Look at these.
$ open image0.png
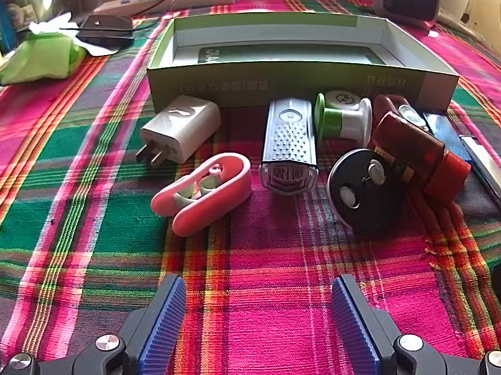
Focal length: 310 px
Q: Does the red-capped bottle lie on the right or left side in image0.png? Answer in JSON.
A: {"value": "right"}
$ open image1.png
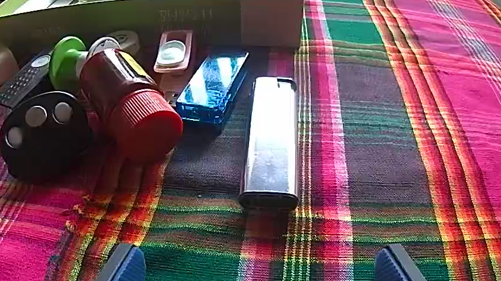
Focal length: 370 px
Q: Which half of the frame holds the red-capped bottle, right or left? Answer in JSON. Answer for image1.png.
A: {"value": "left"}
